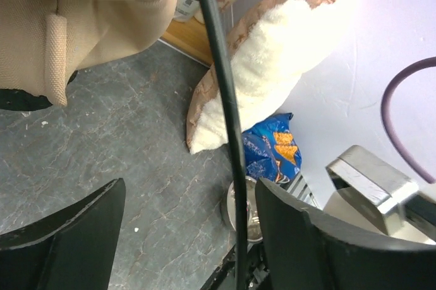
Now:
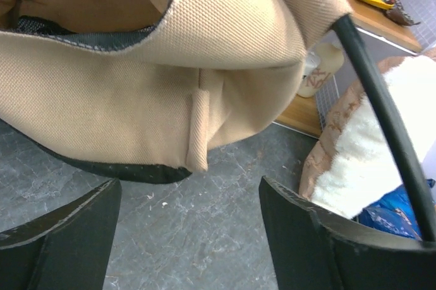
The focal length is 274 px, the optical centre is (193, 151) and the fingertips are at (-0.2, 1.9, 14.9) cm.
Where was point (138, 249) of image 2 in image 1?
[13, 171]
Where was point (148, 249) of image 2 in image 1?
[26, 171]
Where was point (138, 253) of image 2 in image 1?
[13, 175]
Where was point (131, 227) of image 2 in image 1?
[1, 147]
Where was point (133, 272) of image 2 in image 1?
[6, 195]
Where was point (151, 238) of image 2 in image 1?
[29, 160]
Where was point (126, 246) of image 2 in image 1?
out of view
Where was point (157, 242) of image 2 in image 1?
[36, 164]
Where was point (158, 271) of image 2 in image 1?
[38, 193]
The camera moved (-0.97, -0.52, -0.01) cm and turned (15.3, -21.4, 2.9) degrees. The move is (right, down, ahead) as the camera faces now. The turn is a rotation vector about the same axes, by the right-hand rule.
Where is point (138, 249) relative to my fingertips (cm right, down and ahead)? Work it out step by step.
Match in image 1: (13, 171)
Lens distortion: small
Corrected for the turn = (13, 171) rotated by (-15.3, 21.4, -2.9) degrees = (133, 246)
Parallax in x = 133 − 138 = -5 px, too small to triangulate
Depth ≈ 37.4 cm
Right of the camera ≈ -7.6 cm
Down from the camera ≈ 13.5 cm
From the fingertips = (right, down, depth) − fingertips = (-7.6, 13.5, 37.4) − (-0.2, 1.9, 14.9) = (-7.4, 11.6, 22.5) cm
Would the fingertips close on that exact spot? no
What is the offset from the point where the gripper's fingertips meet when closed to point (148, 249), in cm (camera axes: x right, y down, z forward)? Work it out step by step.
Match in image 1: (26, 171)
Lens distortion: small
Corrected for the turn = (26, 171) rotated by (-15.3, 21.4, -2.9) degrees = (143, 246)
Parallax in x = 143 − 148 = -5 px, too small to triangulate
Depth ≈ 37.8 cm
Right of the camera ≈ -6.3 cm
Down from the camera ≈ 13.7 cm
From the fingertips = (right, down, depth) − fingertips = (-6.3, 13.7, 37.8) − (-0.2, 1.9, 14.9) = (-6.1, 11.8, 22.9) cm
Would the fingertips close on that exact spot? no
